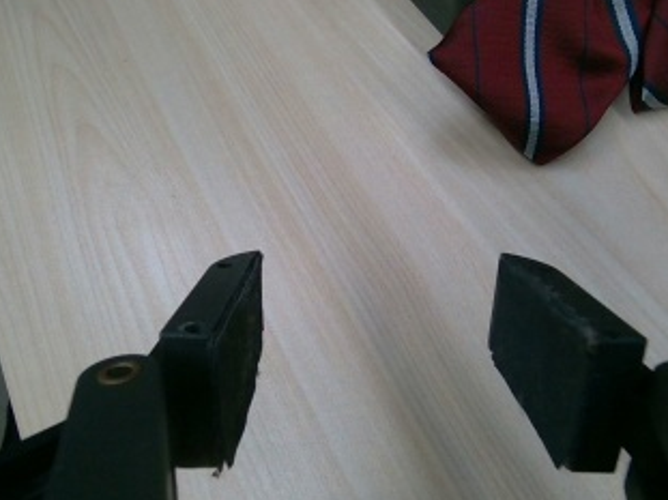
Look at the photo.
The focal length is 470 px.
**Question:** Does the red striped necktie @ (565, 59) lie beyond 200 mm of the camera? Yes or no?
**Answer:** No.

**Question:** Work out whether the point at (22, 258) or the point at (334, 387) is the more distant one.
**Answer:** The point at (22, 258).

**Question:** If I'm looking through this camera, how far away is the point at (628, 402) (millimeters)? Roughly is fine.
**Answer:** 69 mm.

